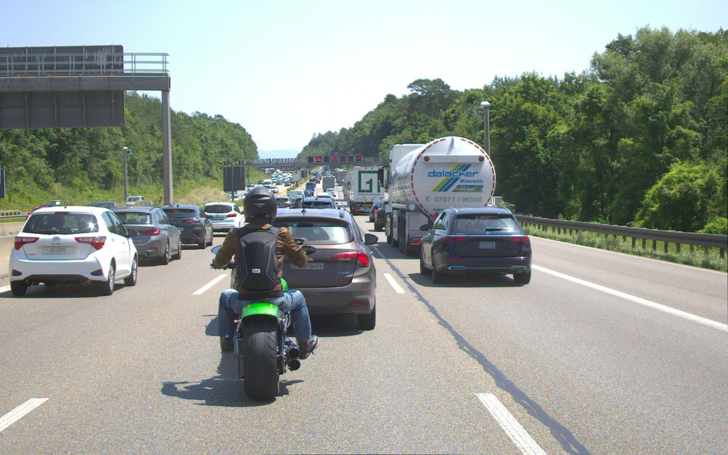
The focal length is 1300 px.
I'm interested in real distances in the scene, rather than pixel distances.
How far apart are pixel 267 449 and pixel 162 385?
3.06 metres

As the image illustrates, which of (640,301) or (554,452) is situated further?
(640,301)

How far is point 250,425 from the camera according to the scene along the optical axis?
30.0ft

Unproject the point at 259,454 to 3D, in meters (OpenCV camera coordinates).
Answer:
(-0.64, 1.42, 8.06)

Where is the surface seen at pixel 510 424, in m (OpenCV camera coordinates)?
(1.05, 1.41, 9.15)

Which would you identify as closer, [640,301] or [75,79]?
[640,301]

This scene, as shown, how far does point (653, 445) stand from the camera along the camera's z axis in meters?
8.42

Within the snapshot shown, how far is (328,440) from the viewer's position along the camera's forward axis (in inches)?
332

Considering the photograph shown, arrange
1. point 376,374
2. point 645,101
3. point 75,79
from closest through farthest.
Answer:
point 376,374 → point 75,79 → point 645,101

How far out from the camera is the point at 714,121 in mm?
77483

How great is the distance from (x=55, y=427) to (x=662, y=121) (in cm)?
7121

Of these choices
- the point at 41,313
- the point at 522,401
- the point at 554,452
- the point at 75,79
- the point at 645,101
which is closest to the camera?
the point at 554,452

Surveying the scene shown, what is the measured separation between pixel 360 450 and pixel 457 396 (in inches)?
90.9

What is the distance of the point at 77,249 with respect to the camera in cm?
2135

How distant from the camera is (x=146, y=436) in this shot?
859 cm

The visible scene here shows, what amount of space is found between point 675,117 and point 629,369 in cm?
6611

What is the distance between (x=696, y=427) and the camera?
9091mm

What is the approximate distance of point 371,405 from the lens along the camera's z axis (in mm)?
10012

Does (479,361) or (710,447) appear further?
(479,361)

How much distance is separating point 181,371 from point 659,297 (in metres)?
11.7

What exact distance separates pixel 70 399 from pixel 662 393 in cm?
478

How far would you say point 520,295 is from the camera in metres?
22.5

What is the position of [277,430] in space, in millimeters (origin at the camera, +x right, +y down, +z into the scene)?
(-589, 1441, 9079)
